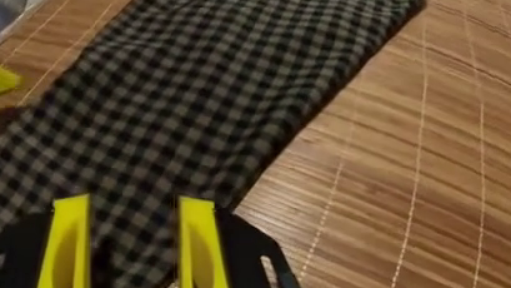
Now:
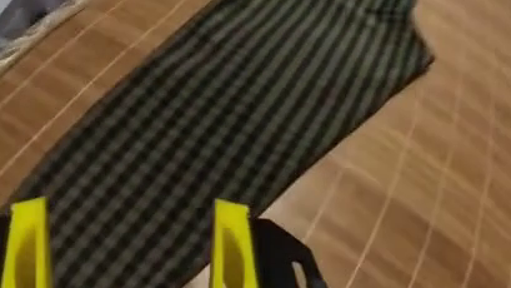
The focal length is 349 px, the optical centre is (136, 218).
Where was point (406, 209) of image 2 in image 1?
[452, 189]
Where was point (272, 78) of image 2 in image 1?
[230, 55]
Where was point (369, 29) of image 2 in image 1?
out of view
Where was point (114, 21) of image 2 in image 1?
[38, 42]
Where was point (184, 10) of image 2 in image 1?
[116, 9]
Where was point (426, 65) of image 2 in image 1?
out of view
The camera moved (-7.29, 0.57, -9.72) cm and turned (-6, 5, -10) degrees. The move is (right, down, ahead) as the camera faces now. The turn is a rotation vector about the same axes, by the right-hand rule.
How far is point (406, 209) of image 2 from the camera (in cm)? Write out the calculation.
In image 1: (452, 189)
Lens distortion: too large to triangulate
Estimated depth ≈ 30.7 cm
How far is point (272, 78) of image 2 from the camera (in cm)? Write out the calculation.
In image 1: (230, 55)
Lens distortion: too large to triangulate
Estimated depth ≈ 36.3 cm
